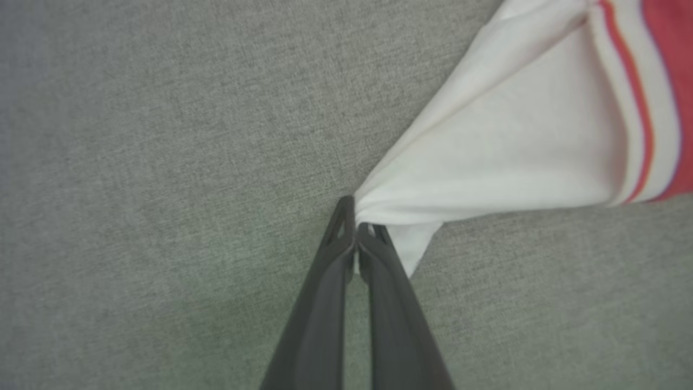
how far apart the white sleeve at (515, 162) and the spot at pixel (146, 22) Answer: 15.6cm or so.
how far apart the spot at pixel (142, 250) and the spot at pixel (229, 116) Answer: 6.4cm or so.
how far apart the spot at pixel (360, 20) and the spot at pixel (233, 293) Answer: 11.7cm or so.
